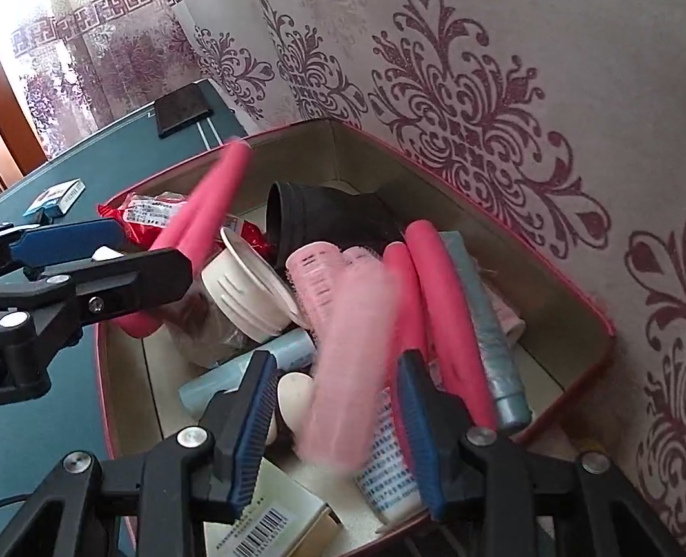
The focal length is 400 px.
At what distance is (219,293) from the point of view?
17.5 cm

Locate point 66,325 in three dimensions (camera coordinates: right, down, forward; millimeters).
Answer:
(-76, 14, 90)

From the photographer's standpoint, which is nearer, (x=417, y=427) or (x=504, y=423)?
(x=417, y=427)

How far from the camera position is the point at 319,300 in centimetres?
17.4

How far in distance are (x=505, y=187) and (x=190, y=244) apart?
0.142m

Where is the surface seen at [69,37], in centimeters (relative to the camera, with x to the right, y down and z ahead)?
(-46.8, -40.6, 46.1)

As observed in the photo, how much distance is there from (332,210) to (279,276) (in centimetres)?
5.5

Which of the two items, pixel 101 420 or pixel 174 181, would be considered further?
pixel 174 181

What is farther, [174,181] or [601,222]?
[174,181]

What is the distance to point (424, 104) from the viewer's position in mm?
168

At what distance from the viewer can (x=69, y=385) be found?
216 millimetres

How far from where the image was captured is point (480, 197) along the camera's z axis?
0.566 feet

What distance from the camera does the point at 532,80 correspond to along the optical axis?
0.099 metres

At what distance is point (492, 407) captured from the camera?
121 millimetres

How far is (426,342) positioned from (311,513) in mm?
74

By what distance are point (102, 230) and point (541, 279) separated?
20.6cm

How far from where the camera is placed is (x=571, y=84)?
0.284 ft

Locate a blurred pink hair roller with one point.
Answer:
[350,369]
